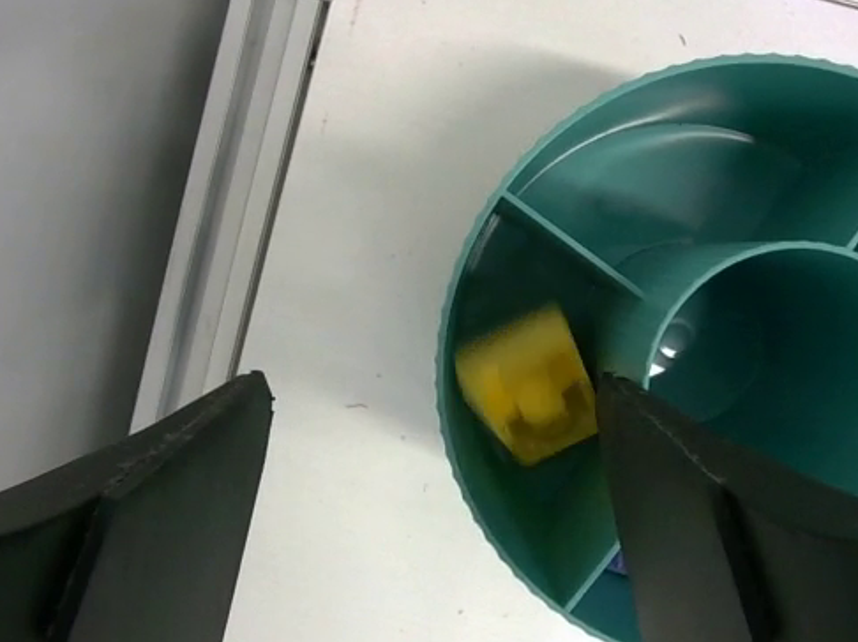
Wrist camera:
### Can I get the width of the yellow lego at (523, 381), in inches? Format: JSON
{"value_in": 1.2}

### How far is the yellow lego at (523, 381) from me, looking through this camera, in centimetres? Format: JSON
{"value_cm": 18.5}

